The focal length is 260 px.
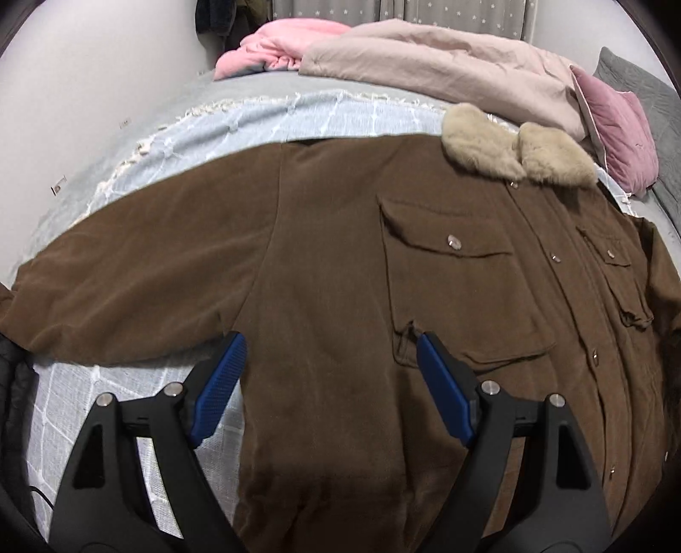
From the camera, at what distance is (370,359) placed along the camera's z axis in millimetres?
127

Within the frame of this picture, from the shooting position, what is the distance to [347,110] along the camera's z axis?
379mm

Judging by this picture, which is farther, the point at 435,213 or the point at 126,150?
the point at 126,150

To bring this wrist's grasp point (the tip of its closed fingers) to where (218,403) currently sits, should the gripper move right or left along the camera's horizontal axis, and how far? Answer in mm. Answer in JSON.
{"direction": "left", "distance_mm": 39}

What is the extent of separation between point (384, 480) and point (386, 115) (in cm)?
46.4

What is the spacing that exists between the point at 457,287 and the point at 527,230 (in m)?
0.122

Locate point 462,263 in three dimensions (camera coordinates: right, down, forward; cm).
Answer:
(9.3, -0.5, 16.8)

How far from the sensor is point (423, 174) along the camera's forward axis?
213 millimetres

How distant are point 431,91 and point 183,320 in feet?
1.943

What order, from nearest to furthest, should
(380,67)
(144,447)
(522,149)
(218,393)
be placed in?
(218,393) → (144,447) → (522,149) → (380,67)

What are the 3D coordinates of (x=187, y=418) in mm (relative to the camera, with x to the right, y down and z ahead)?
(-43, 44, 61)

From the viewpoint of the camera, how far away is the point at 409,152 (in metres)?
0.228

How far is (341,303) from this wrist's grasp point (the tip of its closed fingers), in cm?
2.3

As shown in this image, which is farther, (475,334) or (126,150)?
(126,150)

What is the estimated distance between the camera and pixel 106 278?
0.155m

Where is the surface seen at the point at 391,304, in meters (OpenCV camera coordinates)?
(0.035, 0.019, 0.146)

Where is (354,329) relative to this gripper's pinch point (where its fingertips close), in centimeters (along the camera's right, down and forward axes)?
(1.3, -0.4, 0.7)

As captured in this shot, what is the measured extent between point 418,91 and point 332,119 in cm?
26.2

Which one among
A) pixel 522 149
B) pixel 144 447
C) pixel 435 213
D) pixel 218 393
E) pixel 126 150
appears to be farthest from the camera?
pixel 126 150

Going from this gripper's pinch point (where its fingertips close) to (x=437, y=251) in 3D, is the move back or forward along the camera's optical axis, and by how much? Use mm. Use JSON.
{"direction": "forward", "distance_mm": 41}

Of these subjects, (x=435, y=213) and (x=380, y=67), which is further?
(x=380, y=67)

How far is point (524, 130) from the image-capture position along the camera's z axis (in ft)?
0.873

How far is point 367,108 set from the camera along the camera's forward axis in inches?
15.50

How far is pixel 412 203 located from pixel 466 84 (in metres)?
0.456

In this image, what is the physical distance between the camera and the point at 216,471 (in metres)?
0.101

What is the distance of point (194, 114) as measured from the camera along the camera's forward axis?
0.405 metres

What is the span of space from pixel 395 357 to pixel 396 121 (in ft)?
1.217
